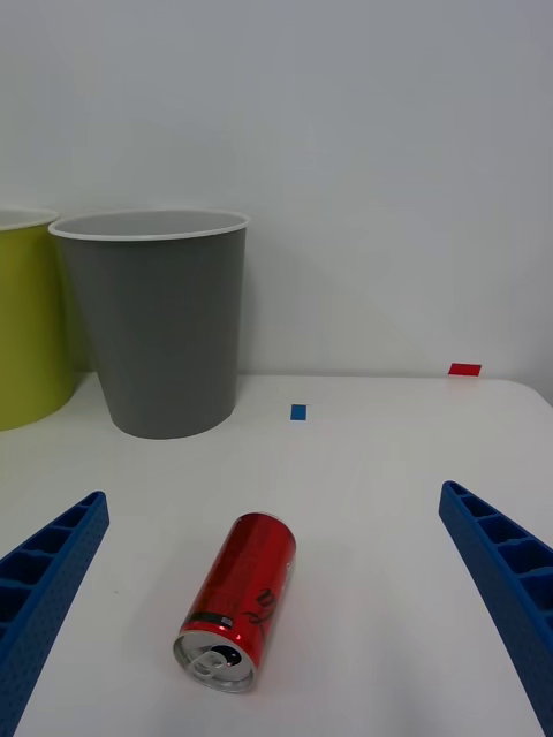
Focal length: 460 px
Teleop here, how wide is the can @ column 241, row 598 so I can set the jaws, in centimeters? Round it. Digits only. 5
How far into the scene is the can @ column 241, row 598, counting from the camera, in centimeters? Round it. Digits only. 28
